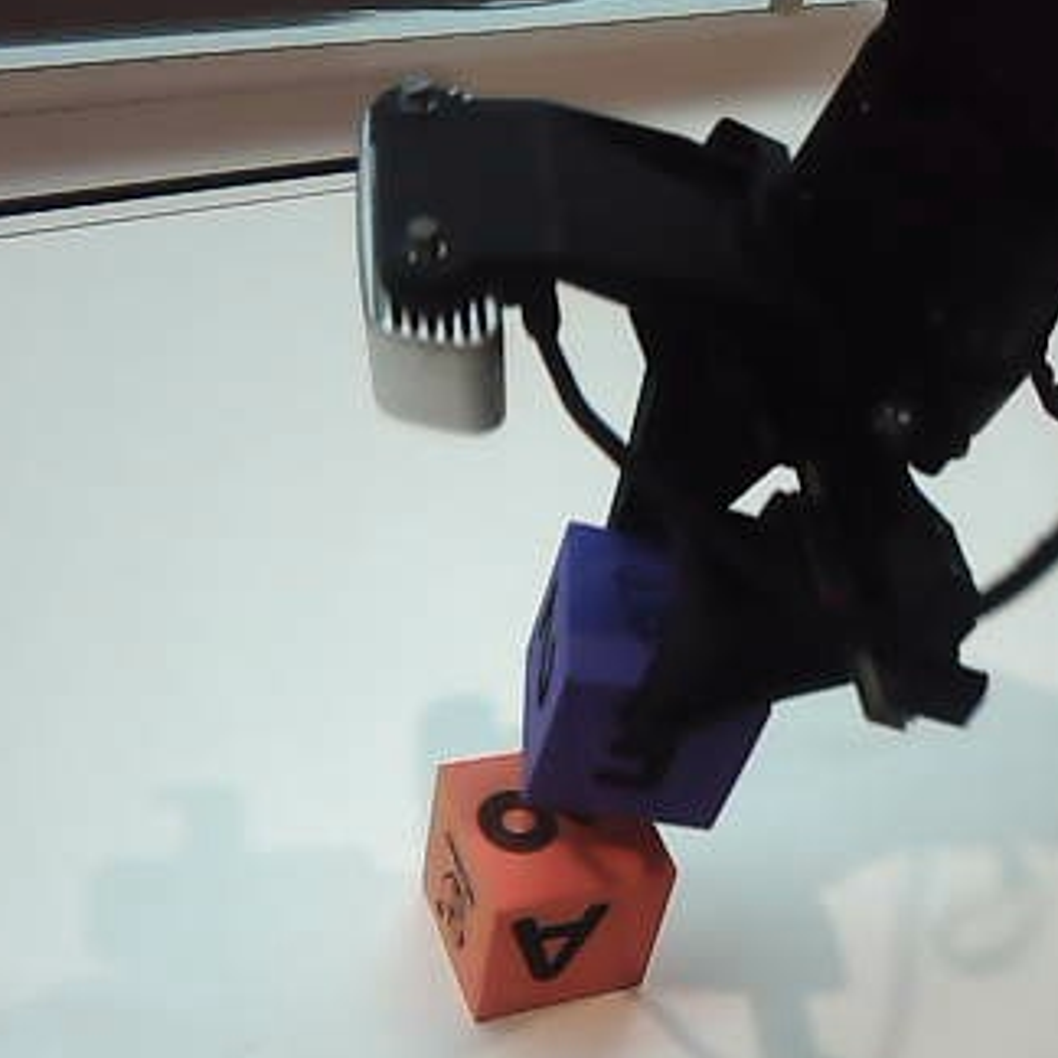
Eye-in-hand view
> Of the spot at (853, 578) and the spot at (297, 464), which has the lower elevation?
the spot at (297, 464)
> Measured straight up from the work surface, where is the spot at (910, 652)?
roughly 17.5 centimetres
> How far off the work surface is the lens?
roughly 34.3 centimetres
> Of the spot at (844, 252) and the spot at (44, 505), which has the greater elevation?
the spot at (844, 252)
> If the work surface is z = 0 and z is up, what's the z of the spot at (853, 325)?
roughly 21.3 centimetres
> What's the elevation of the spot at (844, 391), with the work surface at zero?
roughly 20.1 centimetres
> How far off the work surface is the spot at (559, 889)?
roughly 5.0 centimetres
